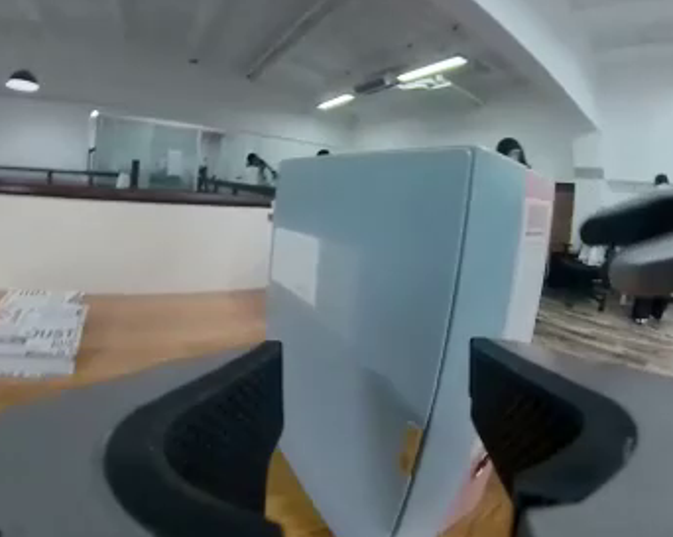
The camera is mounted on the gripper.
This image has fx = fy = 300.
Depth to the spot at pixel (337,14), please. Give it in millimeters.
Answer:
Roughly 2929 millimeters.
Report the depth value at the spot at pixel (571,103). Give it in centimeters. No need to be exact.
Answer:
Roughly 205 centimeters.
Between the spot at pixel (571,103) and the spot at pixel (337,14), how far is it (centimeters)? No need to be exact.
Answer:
Roughly 306 centimeters.
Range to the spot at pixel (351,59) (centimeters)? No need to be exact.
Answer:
Roughly 423 centimeters.
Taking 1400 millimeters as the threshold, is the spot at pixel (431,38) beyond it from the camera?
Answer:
Yes.
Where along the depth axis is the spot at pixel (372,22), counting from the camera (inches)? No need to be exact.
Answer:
Roughly 119 inches.
